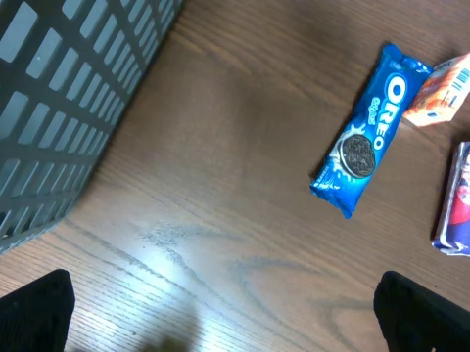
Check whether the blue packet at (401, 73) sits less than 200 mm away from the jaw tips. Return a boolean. false
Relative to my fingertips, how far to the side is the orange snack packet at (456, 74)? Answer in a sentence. The TCP must translate sideways to align with the orange snack packet at (456, 74), by 240 mm right.
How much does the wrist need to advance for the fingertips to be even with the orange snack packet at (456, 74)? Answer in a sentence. In the pointing direction, the distance still to close between the jaws and the orange snack packet at (456, 74) is 265 mm.
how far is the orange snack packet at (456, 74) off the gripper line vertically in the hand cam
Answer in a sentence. In the wrist view, the vertical jog that puts the tool tip in line with the orange snack packet at (456, 74) is 25 mm up.
